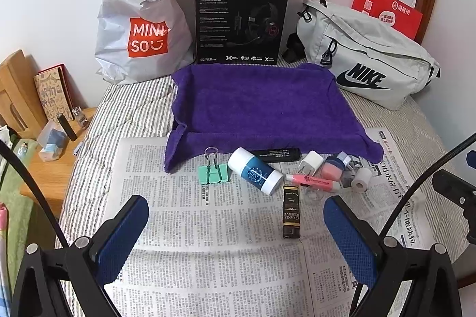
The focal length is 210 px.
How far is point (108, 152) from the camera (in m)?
0.320
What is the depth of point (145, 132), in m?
0.355
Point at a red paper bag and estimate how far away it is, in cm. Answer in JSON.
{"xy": [371, 1], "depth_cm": 38.6}
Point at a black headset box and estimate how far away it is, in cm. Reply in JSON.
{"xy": [240, 10], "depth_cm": 40.7}
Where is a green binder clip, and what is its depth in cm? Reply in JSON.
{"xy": [210, 173], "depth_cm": 29.4}
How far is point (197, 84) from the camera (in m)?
0.430
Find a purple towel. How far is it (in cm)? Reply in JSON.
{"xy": [223, 107], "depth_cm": 39.5}
